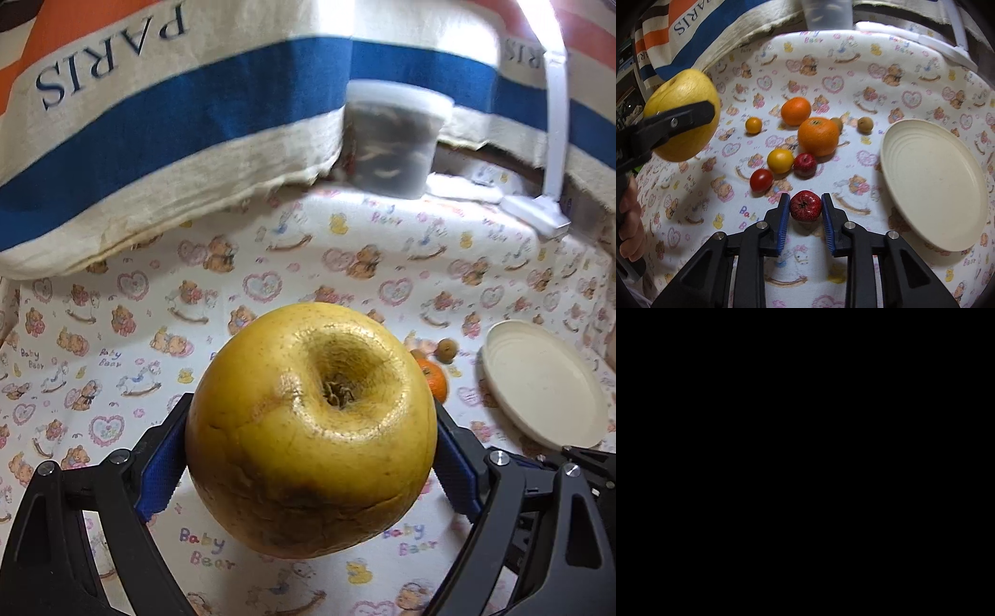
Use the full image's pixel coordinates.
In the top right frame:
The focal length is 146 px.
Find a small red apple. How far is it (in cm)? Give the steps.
Location: (805, 205)
Edge pixels: (802, 222), (809, 190)
Size in the image = √((809 − 802)² + (222 − 190)²) = 33 px
True size ≈ 2.5 cm
Distance from the camera = focal length × true size / size in the image = 146 × 2.5 / 33 = 11.1 cm
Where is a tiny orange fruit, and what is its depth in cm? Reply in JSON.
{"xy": [753, 125], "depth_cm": 21.4}
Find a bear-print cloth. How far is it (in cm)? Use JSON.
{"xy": [876, 78], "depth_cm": 17.4}
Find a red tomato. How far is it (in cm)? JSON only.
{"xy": [761, 180], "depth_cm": 14.4}
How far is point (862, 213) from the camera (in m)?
0.13
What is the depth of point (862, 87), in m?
0.20
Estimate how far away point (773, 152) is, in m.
0.16
